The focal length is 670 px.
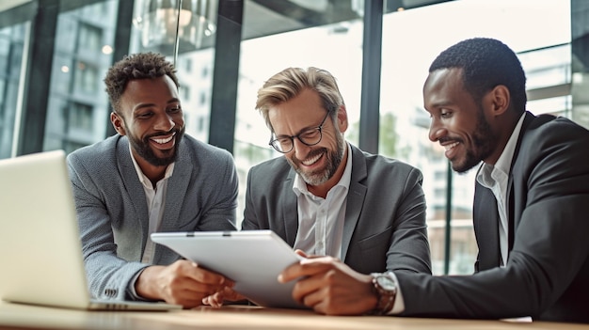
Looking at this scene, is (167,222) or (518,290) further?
(167,222)

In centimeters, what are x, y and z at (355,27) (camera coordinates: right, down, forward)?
(34, -77, 374)

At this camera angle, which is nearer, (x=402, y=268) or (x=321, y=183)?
(x=402, y=268)

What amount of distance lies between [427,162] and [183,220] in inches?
139

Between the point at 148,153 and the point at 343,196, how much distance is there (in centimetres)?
78

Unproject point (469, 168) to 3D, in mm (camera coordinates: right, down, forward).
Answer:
(556, 12, 2125)

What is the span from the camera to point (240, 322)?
1.10 metres

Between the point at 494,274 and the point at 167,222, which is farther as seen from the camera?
the point at 167,222

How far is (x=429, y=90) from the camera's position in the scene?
221 cm

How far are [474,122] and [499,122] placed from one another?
78 millimetres

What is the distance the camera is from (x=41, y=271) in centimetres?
139

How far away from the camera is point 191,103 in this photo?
12.2 ft

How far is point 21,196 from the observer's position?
138 cm

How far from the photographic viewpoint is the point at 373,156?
247 centimetres

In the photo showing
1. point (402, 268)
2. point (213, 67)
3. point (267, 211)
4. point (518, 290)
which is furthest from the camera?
point (213, 67)

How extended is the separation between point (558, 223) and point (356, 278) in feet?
1.69

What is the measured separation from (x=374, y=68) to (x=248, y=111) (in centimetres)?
70

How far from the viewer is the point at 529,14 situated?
3.22 meters

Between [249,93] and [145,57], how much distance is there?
3.03 ft

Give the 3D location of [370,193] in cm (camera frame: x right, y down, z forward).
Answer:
(26, 10, 228)

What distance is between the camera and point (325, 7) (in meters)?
3.82

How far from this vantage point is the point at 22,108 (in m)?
3.97

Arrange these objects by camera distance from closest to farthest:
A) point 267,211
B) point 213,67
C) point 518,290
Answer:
point 518,290, point 267,211, point 213,67
